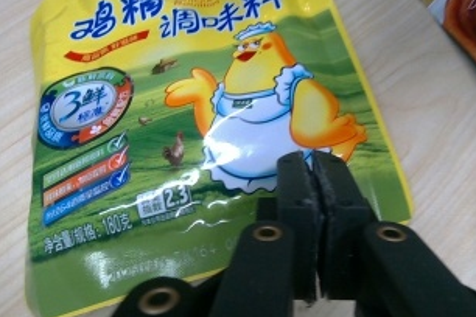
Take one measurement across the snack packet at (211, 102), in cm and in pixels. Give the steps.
Real span ≈ 13.3 cm
Edges: (35, 154), (356, 61)
Span in pixels = √((356 - 35)² + (154 - 61)²) = 334 px
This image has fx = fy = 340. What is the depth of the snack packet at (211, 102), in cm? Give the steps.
Depth = focal length · real span / span in pixels = 340 · 13.3 / 334 = 13.5 cm
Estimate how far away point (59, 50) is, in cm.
15.5
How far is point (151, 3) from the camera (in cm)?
16.1
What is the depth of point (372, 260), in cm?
6.5
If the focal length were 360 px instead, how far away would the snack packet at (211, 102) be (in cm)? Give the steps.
Depth = focal length · real span / span in pixels = 360 · 13.3 / 334 = 14.3 cm
